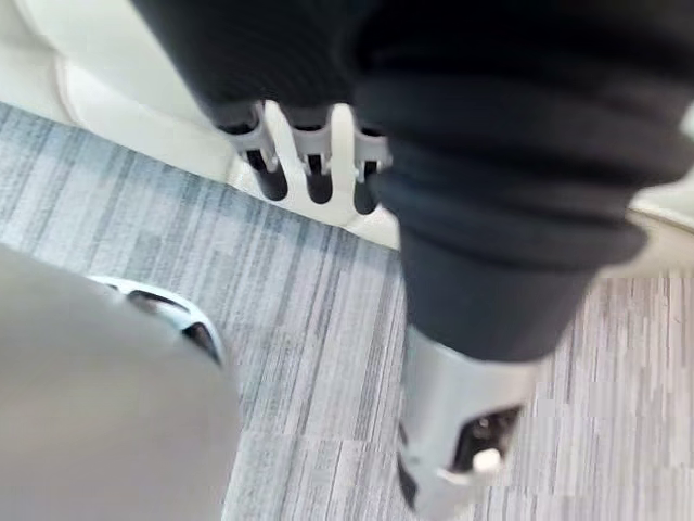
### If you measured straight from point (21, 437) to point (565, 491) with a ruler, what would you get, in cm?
approx 110.3 centimeters

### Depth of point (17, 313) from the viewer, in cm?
Roughly 16.0 centimeters.

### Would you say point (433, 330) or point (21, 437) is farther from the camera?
Point (21, 437) is the farther one.

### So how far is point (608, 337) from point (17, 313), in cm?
The distance is about 121.8 centimeters.

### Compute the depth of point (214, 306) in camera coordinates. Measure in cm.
It's 54.5 centimeters away.

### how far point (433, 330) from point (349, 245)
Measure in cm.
About 60.4 centimeters.

